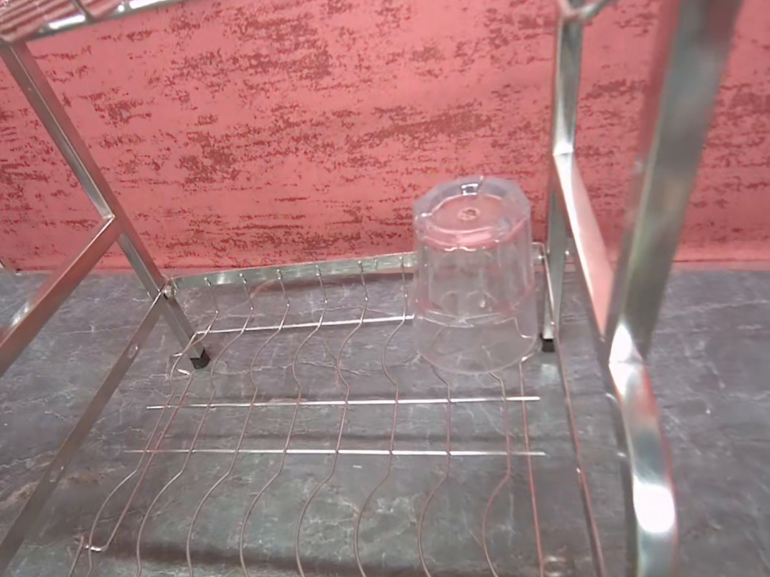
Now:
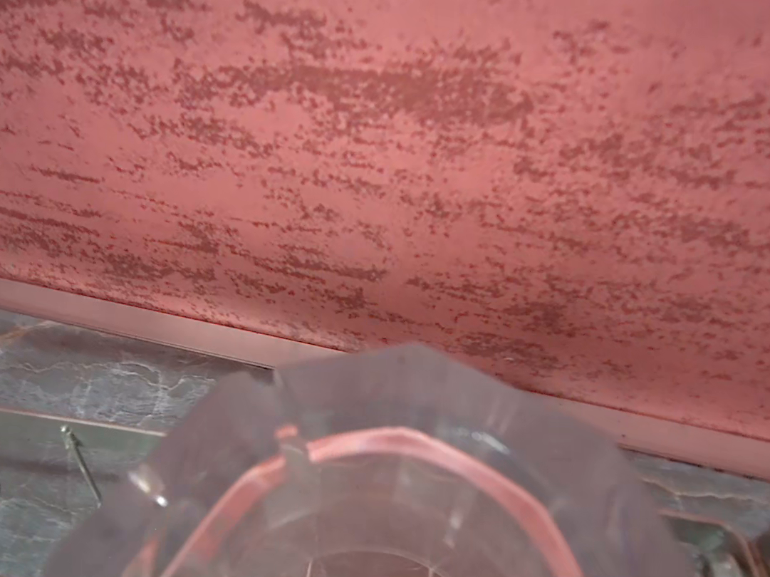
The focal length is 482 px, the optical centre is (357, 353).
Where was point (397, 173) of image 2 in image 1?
[442, 160]
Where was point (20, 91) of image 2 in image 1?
[278, 164]
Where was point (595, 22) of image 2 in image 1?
[505, 85]
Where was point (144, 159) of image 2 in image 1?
[330, 181]
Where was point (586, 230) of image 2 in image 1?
[530, 165]
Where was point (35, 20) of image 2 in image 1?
[290, 133]
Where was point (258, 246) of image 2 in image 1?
[381, 212]
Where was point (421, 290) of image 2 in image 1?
hidden
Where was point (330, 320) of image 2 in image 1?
hidden
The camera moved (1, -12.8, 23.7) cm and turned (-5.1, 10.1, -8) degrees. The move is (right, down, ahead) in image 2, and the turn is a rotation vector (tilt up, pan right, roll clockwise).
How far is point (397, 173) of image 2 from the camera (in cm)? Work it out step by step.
Match in image 1: (442, 160)
Lens distortion: small, but non-square pixels can throw off triangulation
Depth by eye ≈ 18.6 cm
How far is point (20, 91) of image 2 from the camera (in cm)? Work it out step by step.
Match in image 1: (278, 164)
Lens distortion: small, but non-square pixels can throw off triangulation
Depth by eye ≈ 20.2 cm
